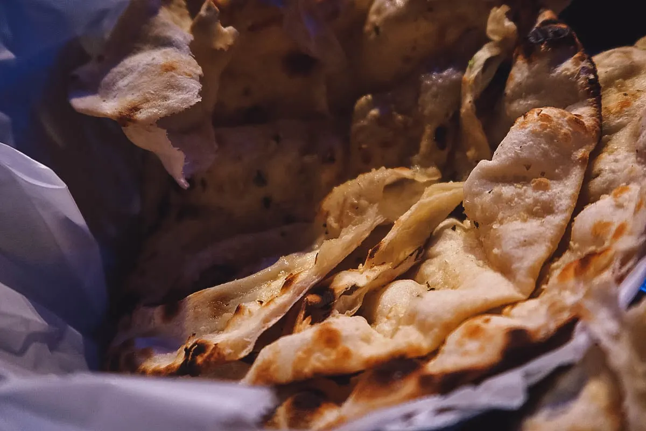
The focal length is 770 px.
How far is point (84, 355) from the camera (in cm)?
36.6
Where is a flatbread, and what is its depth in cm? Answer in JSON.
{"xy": [264, 289], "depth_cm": 35.5}
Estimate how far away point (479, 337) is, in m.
0.260
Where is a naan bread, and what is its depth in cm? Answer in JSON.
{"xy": [503, 237], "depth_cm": 29.8}
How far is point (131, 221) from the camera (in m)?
0.429
